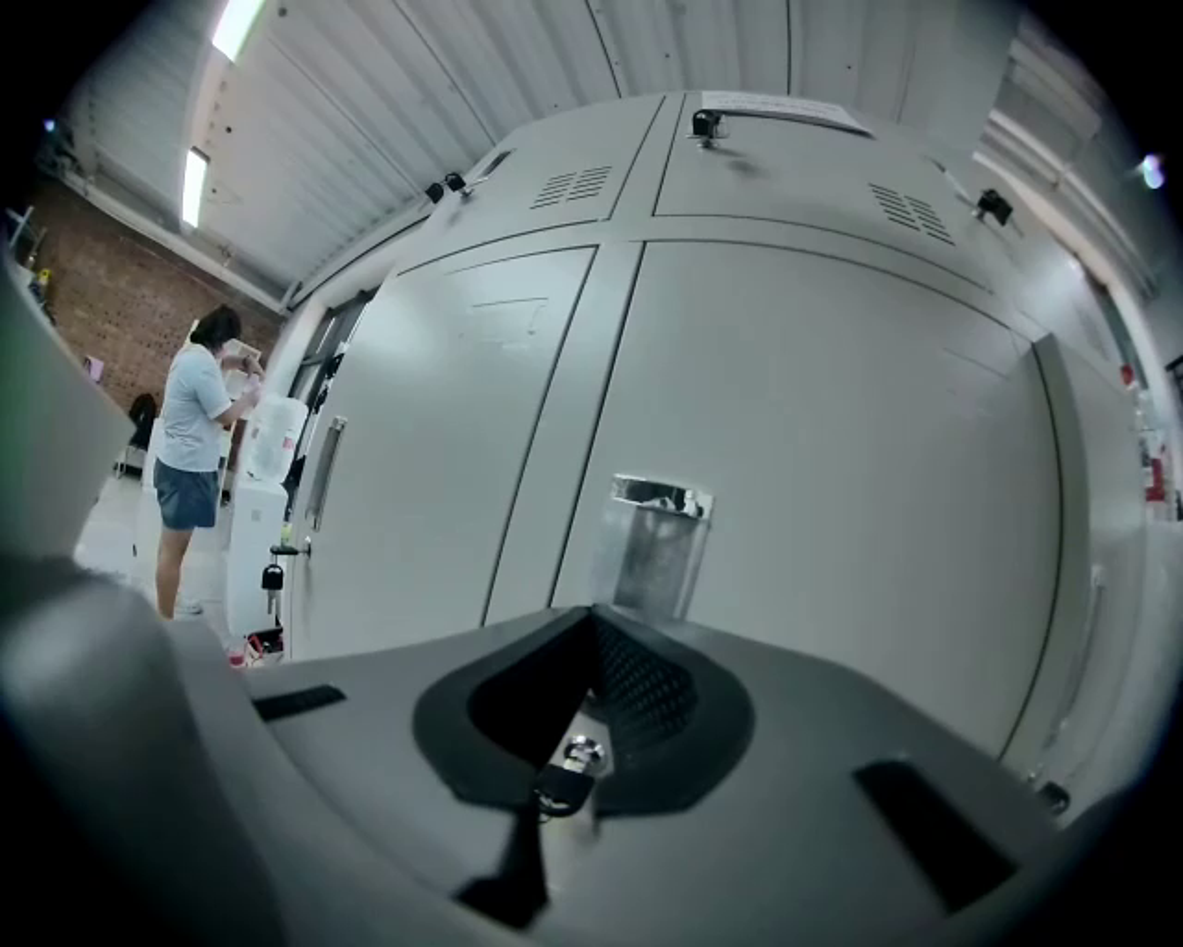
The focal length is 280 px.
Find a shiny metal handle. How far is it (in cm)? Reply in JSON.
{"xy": [651, 544], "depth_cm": 10.6}
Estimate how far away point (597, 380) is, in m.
0.129
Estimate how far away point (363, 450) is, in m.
0.182
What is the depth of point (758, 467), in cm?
9.9
